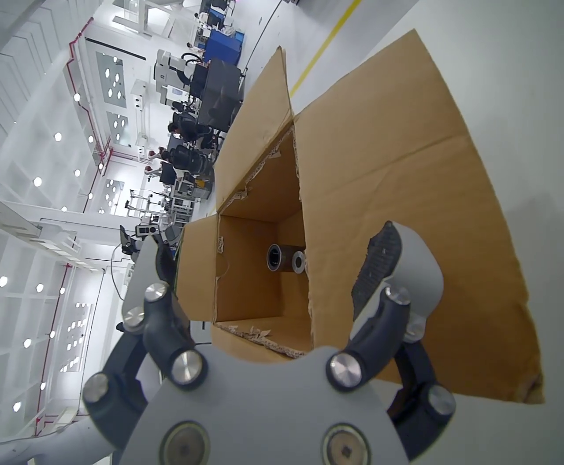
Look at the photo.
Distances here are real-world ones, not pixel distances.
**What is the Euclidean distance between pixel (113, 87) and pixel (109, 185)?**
2.84 meters

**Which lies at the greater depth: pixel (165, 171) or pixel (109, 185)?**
pixel (109, 185)

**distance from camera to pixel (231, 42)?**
3.90 meters

